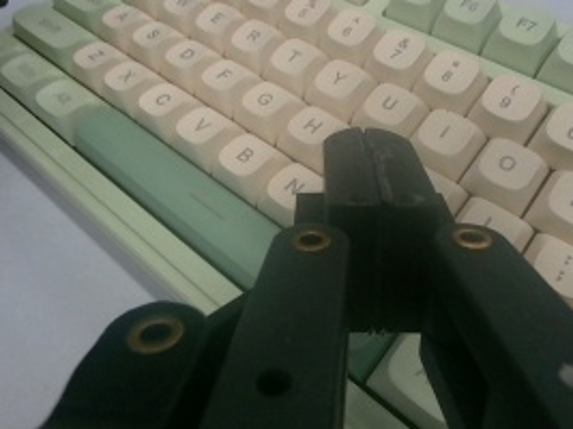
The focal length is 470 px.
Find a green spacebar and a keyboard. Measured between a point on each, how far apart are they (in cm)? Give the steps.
Green spacebar: pixel (217, 224), depth ≈ 12.3 cm
Keyboard: pixel (241, 37), depth ≈ 16.1 cm
Gap in the image plane ≈ 6.0 cm
Depth gap = 16.1 − 12.3 = 3.8 cm
Total distance = √(gap in the image plane² + depth gap²) = √(6.0² + 3.8²) = 7.1 cm
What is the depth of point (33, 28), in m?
0.17
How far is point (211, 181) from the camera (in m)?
0.13
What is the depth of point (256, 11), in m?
0.17
